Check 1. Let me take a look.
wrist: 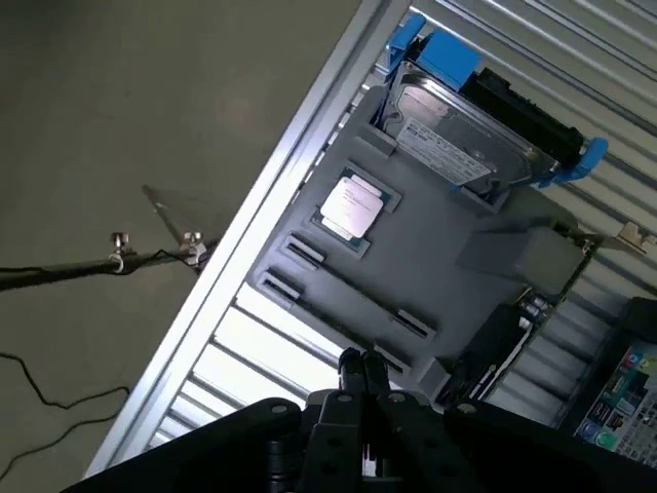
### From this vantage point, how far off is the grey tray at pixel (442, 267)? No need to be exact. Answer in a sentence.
The grey tray at pixel (442, 267) is at a depth of 35 cm.

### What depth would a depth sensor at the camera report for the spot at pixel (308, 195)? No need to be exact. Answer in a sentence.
Seen from the camera, the spot at pixel (308, 195) lies at a depth of 35 cm.

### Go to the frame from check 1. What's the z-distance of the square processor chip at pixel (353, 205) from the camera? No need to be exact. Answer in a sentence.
The scene depth at the square processor chip at pixel (353, 205) is 33 cm.

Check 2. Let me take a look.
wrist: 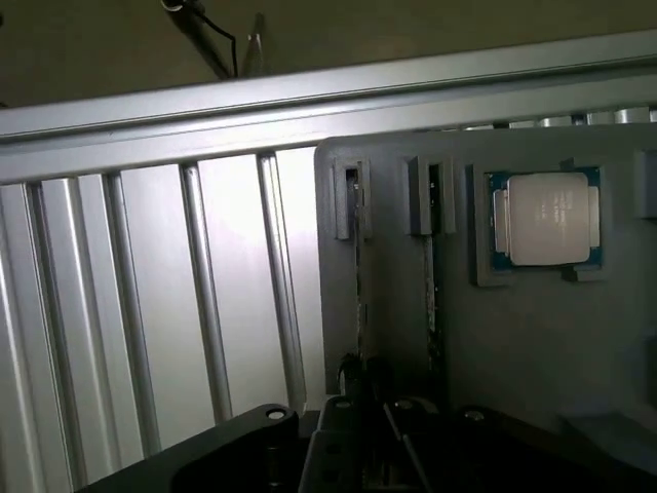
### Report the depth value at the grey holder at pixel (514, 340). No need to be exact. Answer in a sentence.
Looking through the camera, the grey holder at pixel (514, 340) is about 20 cm away.

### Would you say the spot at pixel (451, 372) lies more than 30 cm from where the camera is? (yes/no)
no

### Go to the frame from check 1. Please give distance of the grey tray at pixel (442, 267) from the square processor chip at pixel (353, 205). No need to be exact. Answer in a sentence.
Measured in 3D, the distance from the grey tray at pixel (442, 267) to the square processor chip at pixel (353, 205) is 9 cm.

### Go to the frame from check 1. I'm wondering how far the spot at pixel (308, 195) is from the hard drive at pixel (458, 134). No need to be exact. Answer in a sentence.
The direct distance between the hard drive at pixel (458, 134) and the spot at pixel (308, 195) works out to 15 cm.

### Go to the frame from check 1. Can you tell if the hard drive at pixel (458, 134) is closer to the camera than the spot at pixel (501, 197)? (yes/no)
yes

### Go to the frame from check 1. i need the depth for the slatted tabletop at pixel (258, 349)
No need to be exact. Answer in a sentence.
The scene depth at the slatted tabletop at pixel (258, 349) is 36 cm.

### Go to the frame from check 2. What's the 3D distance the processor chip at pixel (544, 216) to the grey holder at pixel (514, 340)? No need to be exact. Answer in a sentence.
The 3D distance between the processor chip at pixel (544, 216) and the grey holder at pixel (514, 340) comes to 6 cm.

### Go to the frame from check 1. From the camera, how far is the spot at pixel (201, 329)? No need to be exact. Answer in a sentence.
From where the picture was taken, the spot at pixel (201, 329) is about 36 cm away.

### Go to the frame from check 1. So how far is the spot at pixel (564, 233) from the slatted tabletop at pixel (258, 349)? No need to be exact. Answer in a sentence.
From the spot at pixel (564, 233) to the slatted tabletop at pixel (258, 349) it is 27 cm.

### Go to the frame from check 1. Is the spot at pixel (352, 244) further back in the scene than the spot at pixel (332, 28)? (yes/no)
no

